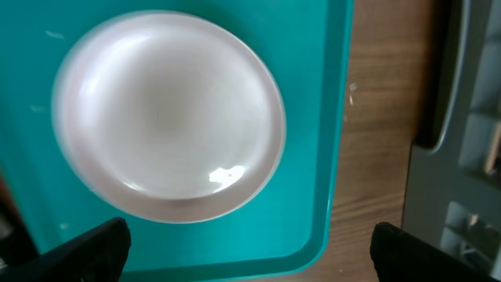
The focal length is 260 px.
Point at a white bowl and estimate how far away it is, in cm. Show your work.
Location: (169, 114)
Edges: (53, 116), (284, 116)
Apparent size = 284 − 53 = 231 px
Physical size ≈ 20.3 cm
Depth = focal length × physical size ÷ apparent size = 260 × 20.3 ÷ 231 = 22.8 cm
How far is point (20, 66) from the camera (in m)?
0.202
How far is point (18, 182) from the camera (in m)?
0.230
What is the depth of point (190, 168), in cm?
24.3
